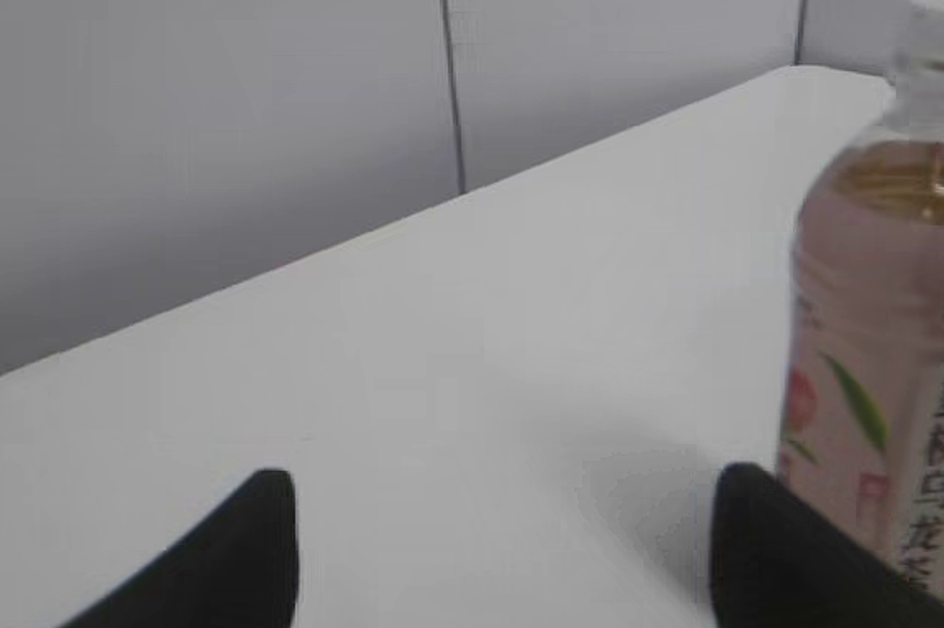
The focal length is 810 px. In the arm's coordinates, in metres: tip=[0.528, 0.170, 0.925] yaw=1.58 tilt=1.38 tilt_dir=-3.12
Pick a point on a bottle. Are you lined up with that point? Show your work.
Bottle: at (908, 347)
Where the gripper would land if lowered vertically: below the picture
Gap right in the picture: about 0.102 m
Gap up in the picture: about 0.084 m
Picture right, in the arm's axes = (cos(yaw), sin(yaw)) = (cos(1.58), sin(1.58)) = (-0.009, 1.000)
Picture up, in the arm's axes = (-sin(yaw), cos(yaw)) = (-1.000, -0.009)
Move = gap right * picture right + gap up * picture up = 0.102 * (-0.009, 1.000) + 0.084 * (-1.000, -0.009) = (-0.085, 0.101) m
Target = tip + move = (0.528, 0.170) + (-0.085, 0.101) = (0.443, 0.271) m
Length of the move = sqrt((-0.085)^2 + 0.101^2) = 0.132 m
Lined up (within 0.02 m)? 0.132 >= 0.02, so no
